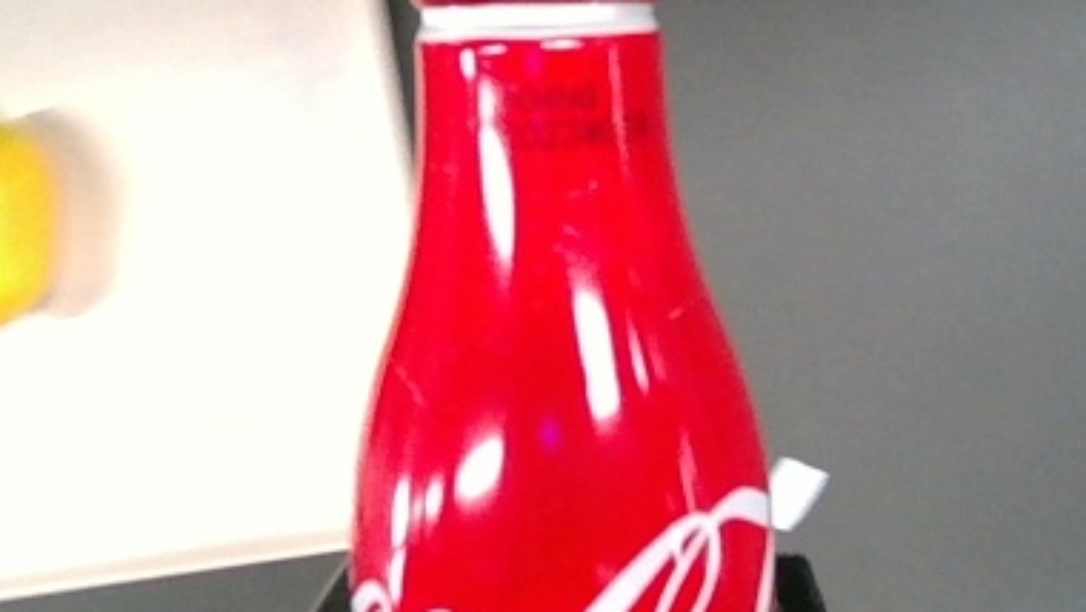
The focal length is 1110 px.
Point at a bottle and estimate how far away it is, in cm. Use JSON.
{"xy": [558, 570], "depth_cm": 10.9}
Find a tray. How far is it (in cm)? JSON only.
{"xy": [192, 35], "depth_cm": 43.1}
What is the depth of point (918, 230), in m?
0.440
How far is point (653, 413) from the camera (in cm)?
11.3
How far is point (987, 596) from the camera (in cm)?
45.3
